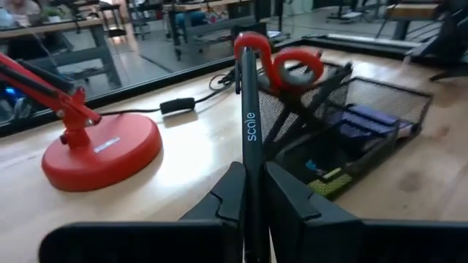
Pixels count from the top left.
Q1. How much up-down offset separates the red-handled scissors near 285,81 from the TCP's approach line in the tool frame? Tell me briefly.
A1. Target offset 2.8 centimeters up.

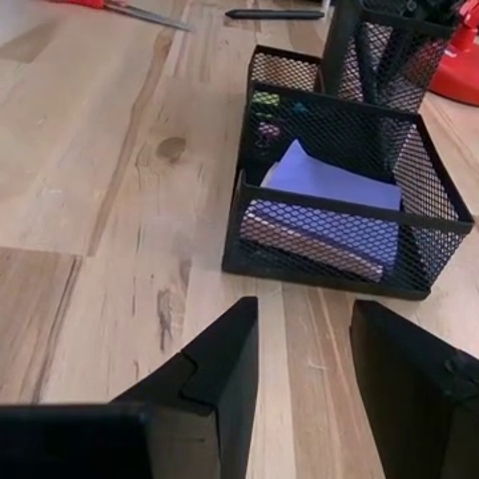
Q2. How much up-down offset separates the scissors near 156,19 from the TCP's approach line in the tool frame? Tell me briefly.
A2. Target offset 11.4 centimeters up.

